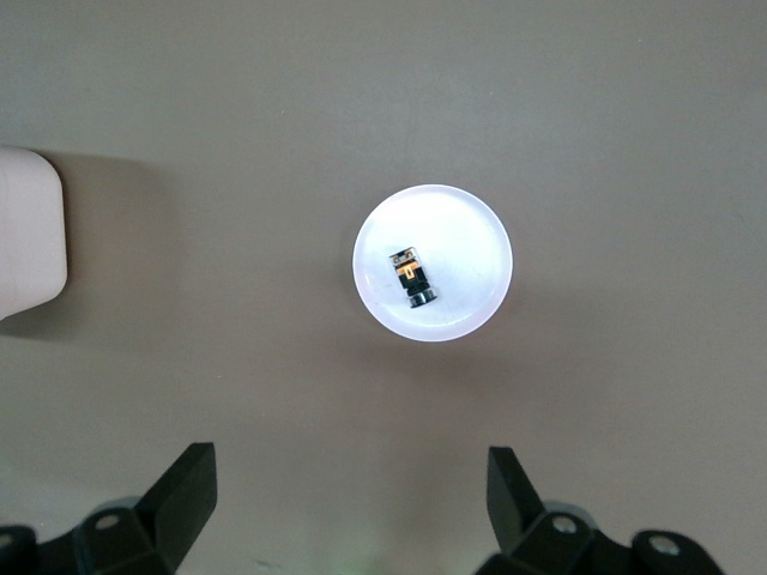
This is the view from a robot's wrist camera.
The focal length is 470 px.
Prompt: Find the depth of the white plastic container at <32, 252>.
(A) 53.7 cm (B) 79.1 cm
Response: (A) 53.7 cm

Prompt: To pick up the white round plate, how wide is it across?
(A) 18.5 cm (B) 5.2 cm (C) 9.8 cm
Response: (A) 18.5 cm

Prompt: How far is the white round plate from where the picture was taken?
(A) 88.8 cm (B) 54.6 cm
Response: (B) 54.6 cm

